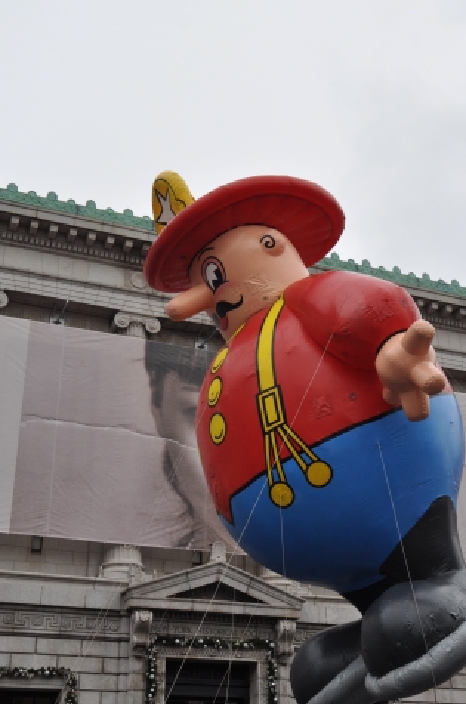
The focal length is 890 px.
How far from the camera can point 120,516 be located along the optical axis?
63.7 feet

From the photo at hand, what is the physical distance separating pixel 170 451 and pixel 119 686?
5.23 meters

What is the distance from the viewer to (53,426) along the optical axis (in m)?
19.9

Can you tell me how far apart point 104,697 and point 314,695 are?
43.6 ft

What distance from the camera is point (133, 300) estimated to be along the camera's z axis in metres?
22.5

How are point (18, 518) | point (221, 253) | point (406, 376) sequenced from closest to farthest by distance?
point (406, 376)
point (221, 253)
point (18, 518)

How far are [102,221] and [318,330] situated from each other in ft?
55.9

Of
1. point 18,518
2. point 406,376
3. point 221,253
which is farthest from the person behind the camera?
point 18,518

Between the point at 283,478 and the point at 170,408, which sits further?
the point at 170,408

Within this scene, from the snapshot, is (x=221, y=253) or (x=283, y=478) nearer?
(x=283, y=478)

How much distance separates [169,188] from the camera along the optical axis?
764 centimetres

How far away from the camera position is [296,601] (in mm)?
19894

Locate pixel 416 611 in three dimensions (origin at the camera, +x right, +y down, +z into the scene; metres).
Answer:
(1.11, 1.57, 5.35)

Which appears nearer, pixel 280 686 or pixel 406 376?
pixel 406 376

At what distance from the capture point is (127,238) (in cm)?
2234

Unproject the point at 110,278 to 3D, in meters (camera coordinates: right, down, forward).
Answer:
(-3.10, -1.85, 22.47)

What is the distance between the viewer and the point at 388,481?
5.71 meters

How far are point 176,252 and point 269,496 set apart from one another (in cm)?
218

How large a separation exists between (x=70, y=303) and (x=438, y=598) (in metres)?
17.6

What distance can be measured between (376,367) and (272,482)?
3.65 feet

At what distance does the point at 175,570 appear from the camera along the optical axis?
820 inches

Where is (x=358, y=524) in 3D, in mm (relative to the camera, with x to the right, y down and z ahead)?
(815, 1117, 5732)

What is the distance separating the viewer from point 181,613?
19.0 meters
